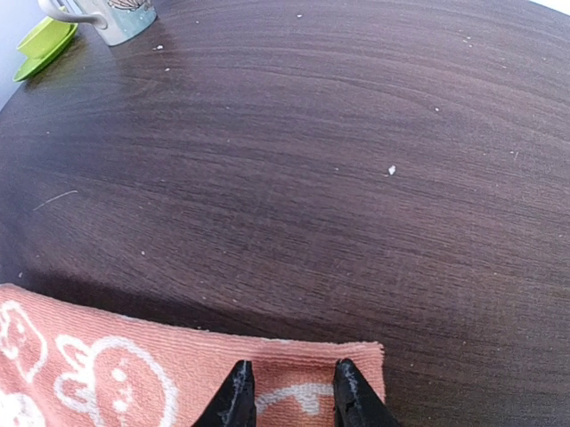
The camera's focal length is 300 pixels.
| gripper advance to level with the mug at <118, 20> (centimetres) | 25.7 |
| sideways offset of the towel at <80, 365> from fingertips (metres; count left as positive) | 0.096 |
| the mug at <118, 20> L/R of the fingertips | left |
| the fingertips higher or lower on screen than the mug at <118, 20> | lower |
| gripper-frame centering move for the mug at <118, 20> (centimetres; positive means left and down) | 19.6, -18.3 |
